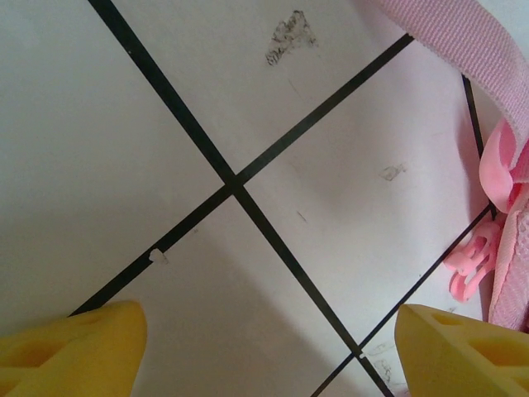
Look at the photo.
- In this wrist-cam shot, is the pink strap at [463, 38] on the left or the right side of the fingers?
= right
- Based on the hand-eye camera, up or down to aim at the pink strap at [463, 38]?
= up
